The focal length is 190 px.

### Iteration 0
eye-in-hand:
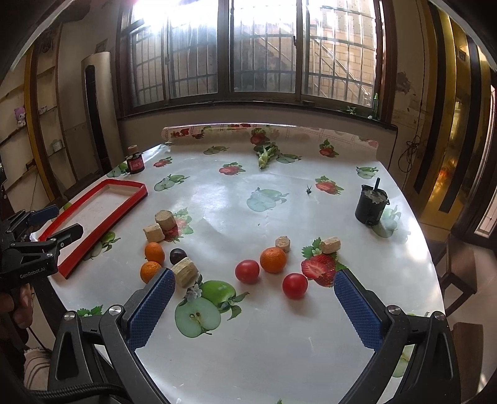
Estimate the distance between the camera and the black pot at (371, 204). 31.4cm

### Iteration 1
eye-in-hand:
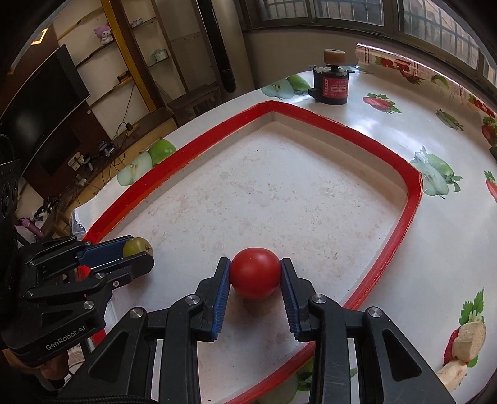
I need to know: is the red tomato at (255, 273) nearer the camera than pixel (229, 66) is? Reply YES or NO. YES
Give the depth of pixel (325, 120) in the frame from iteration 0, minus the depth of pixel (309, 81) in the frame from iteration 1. 92.0cm

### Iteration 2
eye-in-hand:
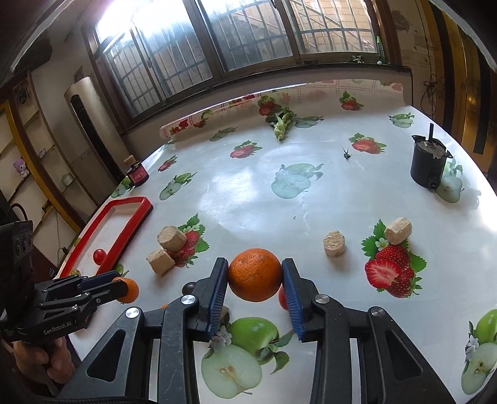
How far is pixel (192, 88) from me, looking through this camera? 135.2cm

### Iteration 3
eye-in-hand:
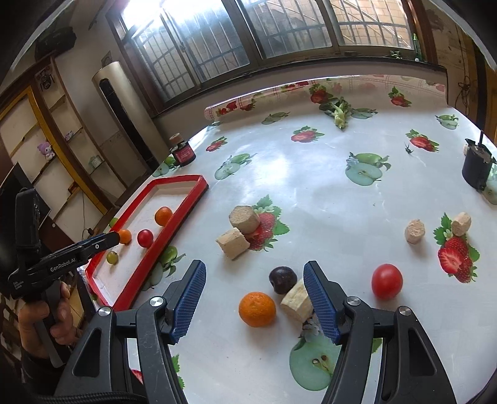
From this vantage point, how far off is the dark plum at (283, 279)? 17.3cm
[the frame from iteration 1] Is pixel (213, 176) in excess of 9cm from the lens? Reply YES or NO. YES
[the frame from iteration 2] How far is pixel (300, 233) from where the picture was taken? 22.1cm

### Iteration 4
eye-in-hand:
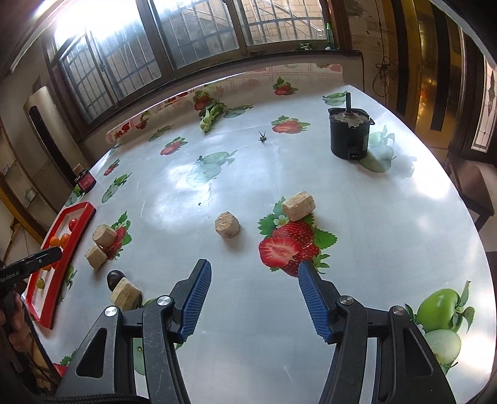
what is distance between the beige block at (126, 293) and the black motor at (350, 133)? 32.7cm

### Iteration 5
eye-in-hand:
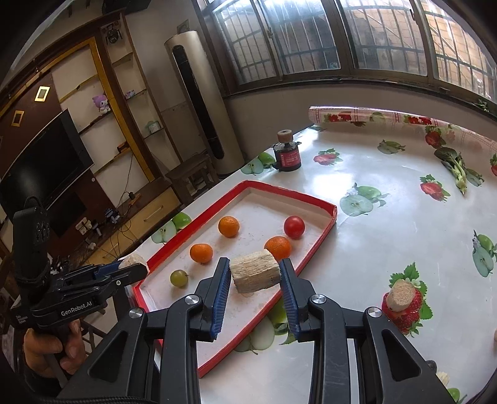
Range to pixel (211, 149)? 197.5cm
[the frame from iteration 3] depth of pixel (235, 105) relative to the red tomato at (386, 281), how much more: 44.3cm
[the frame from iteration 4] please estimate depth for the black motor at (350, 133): 21.0cm
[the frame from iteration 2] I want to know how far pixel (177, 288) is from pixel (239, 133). 44.6cm
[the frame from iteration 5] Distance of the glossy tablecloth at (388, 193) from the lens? 28.7cm
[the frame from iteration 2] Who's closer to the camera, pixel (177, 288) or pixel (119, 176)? Pixel (177, 288)
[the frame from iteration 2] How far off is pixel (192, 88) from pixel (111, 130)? 101.7cm
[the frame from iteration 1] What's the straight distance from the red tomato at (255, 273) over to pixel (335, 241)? 6.8cm
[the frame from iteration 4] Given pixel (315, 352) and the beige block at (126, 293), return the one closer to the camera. Pixel (315, 352)
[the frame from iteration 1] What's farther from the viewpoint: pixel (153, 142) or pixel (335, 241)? Pixel (153, 142)
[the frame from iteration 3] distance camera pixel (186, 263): 25.7cm
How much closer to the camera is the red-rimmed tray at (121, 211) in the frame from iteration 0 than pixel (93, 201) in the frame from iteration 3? 119.7cm
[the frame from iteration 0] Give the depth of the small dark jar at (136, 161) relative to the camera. 52.8cm
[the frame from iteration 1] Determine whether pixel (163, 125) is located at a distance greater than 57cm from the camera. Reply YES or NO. YES
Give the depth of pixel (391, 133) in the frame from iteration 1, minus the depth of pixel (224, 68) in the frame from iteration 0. -106.5cm
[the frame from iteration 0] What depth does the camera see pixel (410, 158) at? 105.1cm
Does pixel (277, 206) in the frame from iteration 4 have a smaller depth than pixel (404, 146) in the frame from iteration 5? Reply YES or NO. YES
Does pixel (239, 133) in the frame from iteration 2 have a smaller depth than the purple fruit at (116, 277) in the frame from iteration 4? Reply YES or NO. NO
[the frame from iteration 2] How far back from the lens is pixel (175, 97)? 145.8cm
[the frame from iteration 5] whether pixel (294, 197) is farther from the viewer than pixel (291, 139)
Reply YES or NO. NO
